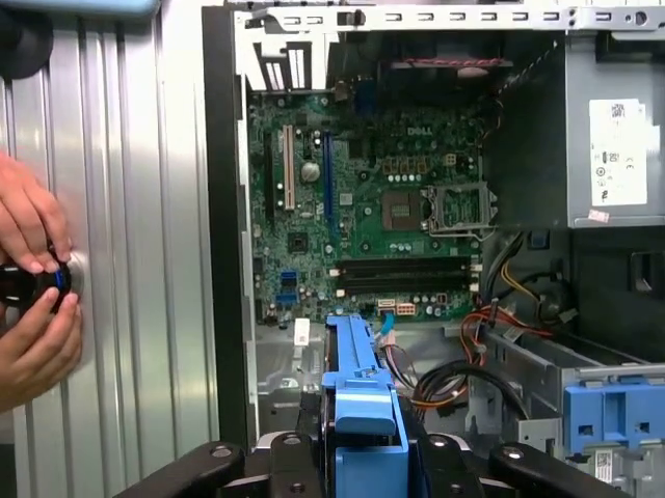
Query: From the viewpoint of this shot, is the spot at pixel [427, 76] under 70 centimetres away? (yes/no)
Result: yes
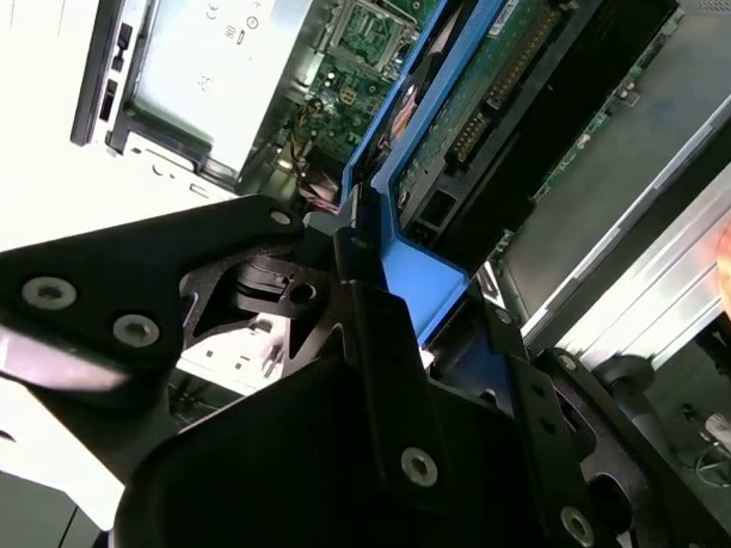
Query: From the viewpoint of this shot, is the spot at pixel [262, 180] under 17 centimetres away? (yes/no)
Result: no
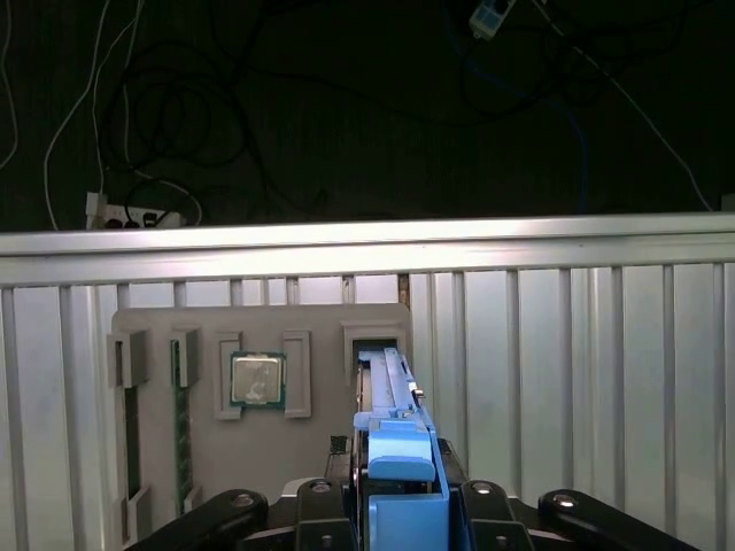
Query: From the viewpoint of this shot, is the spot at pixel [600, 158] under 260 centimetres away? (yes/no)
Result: yes
